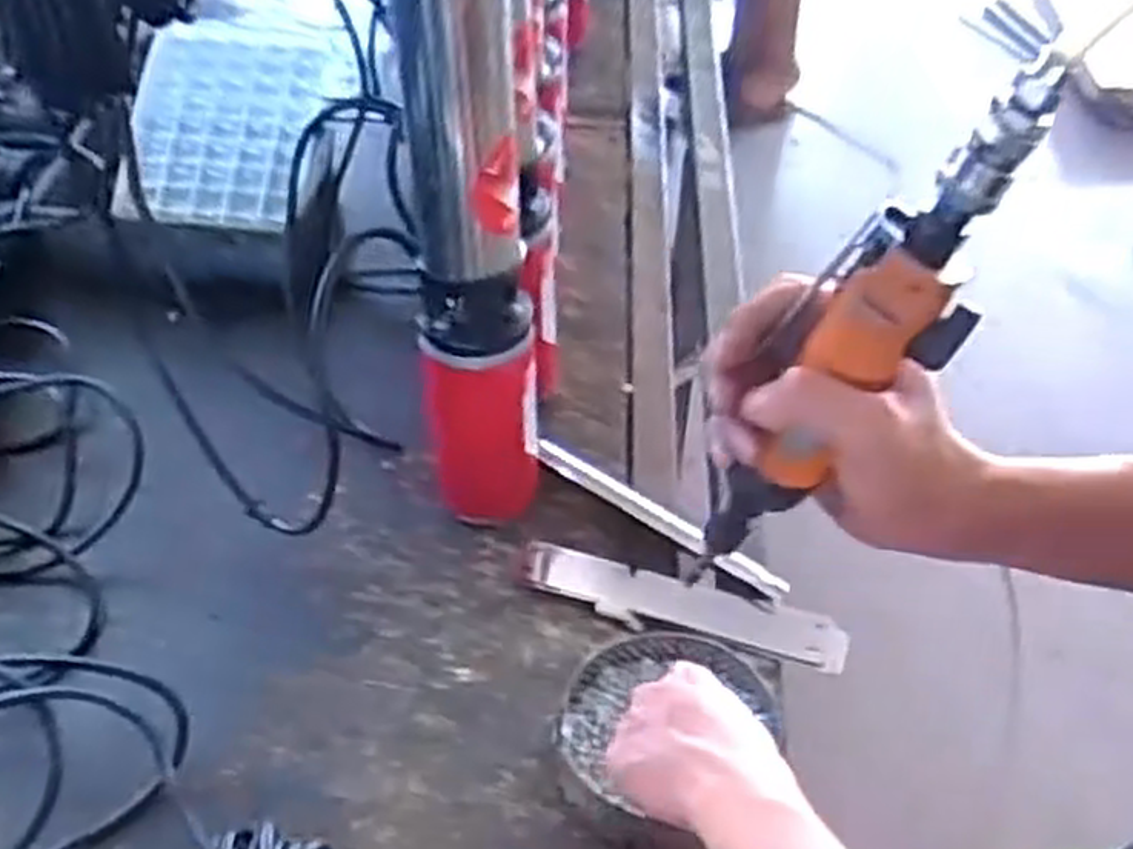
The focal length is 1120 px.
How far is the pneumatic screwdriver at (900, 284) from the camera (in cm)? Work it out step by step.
Edges: (1057, 52), (693, 580)
Physical size across the view ≈ 25.2 cm
Apparent size = √((1057 − 693)² + (580 − 52)²) = 641 px
Depth = focal length × physical size ÷ apparent size = 1120 × 25.2 ÷ 641 = 44.0 cm
